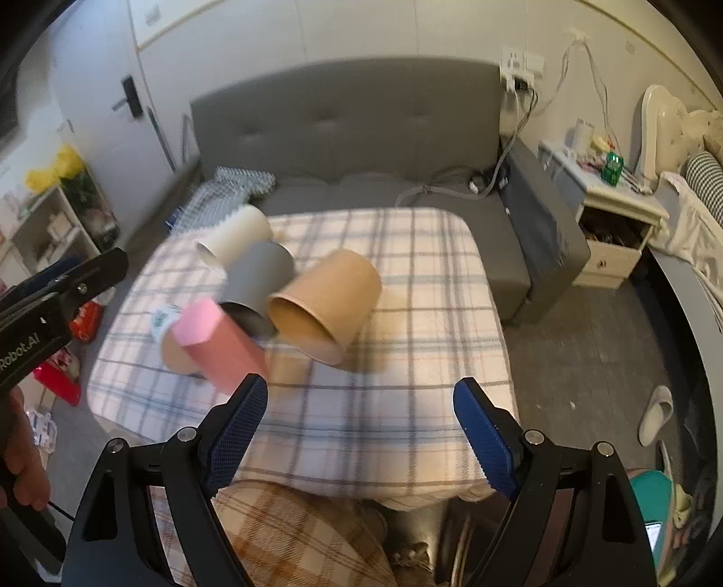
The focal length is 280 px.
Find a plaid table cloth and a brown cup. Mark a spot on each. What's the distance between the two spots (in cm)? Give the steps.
Plaid table cloth: at (367, 426), depth ≈ 23.4 cm
Brown cup: at (320, 312), depth ≈ 22.2 cm
Offset in the image plane ≈ 11.1 cm
Depth offset = 23.4 - 22.2 = 1.2 cm
Distance = √(offset in the image plane² + depth offset²) = √(11.1² + 1.2²) = 11.2 cm
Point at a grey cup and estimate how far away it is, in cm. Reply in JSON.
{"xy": [265, 267], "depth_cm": 28.9}
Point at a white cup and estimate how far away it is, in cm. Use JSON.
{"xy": [222, 247], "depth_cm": 33.5}
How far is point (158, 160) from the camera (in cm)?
104.5
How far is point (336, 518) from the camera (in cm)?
20.0
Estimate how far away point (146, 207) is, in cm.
78.2
